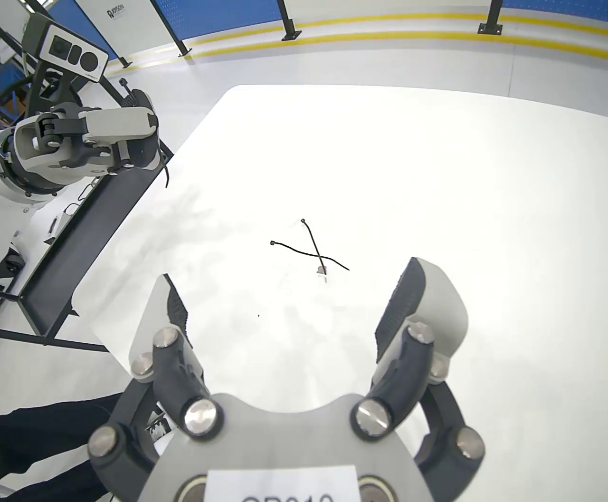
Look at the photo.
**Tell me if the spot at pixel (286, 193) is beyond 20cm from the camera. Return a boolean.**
true

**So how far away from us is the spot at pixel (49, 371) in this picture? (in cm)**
103.5cm

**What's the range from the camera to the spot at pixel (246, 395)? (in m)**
0.247m

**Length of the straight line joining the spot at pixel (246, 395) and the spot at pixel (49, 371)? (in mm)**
1451mm

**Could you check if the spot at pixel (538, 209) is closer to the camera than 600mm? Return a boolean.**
true

